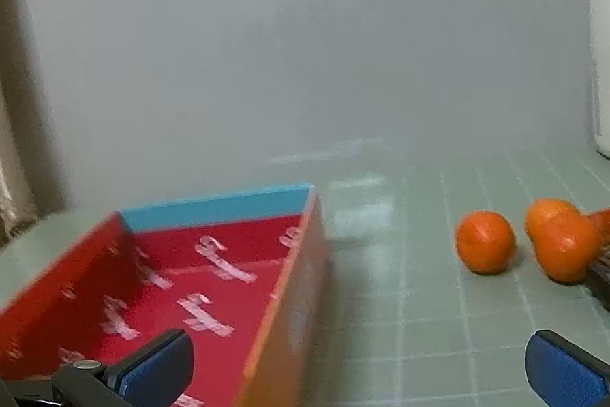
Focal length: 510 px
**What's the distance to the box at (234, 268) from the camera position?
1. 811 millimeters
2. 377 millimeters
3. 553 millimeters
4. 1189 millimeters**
2

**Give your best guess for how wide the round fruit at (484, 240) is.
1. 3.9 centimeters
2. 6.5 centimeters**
1

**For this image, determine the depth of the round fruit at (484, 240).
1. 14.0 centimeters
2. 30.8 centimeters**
2

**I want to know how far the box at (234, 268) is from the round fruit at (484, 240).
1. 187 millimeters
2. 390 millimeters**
1

